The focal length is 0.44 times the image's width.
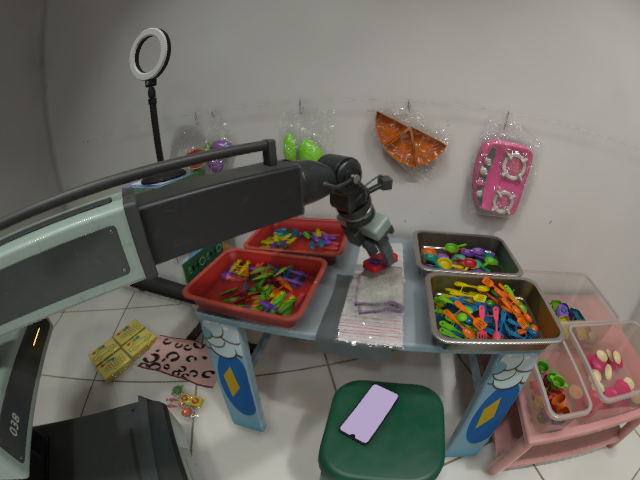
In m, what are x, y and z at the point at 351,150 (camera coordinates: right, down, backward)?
(0.092, -0.262, -0.799)

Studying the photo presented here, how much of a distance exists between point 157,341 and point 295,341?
618mm

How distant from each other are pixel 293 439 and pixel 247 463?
6.37 inches

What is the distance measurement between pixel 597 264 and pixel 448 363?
72.8 cm

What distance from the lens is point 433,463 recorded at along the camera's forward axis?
409mm

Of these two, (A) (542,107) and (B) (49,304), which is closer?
(B) (49,304)

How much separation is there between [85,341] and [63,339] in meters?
0.179

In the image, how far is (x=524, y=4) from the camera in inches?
17.97

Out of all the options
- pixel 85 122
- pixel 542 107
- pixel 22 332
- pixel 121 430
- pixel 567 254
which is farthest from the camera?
pixel 85 122

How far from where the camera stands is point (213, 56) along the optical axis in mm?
743

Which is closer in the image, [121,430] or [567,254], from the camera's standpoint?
[121,430]

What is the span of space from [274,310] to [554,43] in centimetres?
106.7

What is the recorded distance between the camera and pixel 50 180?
1139mm

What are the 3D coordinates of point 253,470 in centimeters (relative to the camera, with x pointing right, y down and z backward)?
(-19.1, 66.2, -61.2)

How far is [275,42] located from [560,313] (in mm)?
1224

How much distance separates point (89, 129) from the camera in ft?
3.209

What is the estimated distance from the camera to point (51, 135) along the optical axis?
106.0 centimetres

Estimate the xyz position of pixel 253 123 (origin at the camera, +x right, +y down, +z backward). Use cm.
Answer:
(-20.9, -36.6, -82.5)

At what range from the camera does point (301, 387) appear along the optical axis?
0.896m

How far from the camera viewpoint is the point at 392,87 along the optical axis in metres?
0.689

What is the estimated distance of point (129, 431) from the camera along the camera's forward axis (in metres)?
0.451

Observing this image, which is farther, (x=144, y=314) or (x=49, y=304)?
(x=144, y=314)

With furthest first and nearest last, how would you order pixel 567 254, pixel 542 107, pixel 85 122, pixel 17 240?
pixel 85 122, pixel 567 254, pixel 542 107, pixel 17 240
